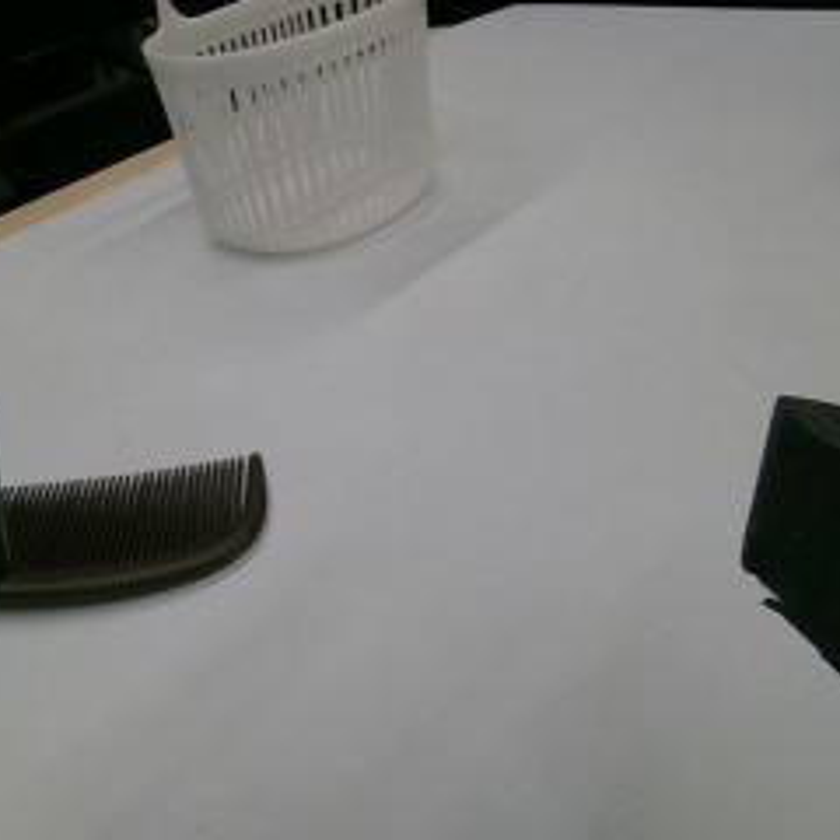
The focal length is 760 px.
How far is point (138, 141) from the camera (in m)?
1.243
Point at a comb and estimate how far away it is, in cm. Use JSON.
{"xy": [117, 537], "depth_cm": 22.8}
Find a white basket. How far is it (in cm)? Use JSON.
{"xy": [292, 89], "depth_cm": 30.4}
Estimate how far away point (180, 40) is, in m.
0.348
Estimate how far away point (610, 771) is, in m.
0.154
